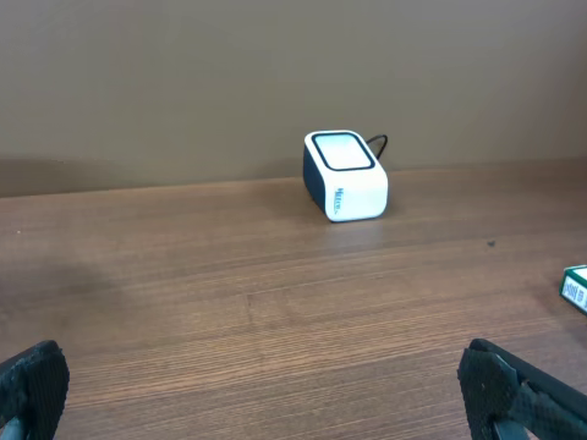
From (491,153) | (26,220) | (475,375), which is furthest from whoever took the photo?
(491,153)

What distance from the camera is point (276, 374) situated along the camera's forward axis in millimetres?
305

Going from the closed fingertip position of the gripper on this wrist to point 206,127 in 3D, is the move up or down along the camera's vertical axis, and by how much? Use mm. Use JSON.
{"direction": "up", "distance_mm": 172}

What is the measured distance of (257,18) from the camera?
1.762 feet

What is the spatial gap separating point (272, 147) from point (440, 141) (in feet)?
0.99

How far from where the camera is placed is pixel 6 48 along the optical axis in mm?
470

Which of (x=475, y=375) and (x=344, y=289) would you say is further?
(x=344, y=289)

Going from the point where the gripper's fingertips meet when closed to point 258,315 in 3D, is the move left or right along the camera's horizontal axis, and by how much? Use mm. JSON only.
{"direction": "left", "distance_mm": 25}

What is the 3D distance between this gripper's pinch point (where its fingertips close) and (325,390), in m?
0.22

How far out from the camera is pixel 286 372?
1.012 ft

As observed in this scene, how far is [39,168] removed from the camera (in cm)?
54.7

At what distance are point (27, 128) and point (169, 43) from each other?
229mm

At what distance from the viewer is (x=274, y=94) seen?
0.59 metres

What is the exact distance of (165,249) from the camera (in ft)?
1.47

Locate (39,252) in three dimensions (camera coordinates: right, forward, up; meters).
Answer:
(-0.288, 0.429, -0.037)

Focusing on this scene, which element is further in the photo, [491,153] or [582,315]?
[491,153]

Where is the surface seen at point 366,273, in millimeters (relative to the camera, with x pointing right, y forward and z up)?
(77, 431, -57)

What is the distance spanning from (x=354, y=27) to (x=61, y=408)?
1.978 ft

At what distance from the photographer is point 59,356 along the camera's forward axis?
8.9 centimetres

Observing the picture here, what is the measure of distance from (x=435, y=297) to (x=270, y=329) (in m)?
0.17

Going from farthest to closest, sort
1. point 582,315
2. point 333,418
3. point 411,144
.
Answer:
point 411,144 > point 582,315 > point 333,418

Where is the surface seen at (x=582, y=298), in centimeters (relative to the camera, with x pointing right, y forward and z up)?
(27.3, 39.1, -7.5)

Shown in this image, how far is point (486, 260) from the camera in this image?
46.7 cm

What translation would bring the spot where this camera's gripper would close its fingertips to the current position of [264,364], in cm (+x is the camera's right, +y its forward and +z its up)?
(-1.5, 21.8, -8.1)

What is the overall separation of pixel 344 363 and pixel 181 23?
0.46 meters

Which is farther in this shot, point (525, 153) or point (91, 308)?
point (525, 153)

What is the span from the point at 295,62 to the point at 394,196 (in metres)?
0.25
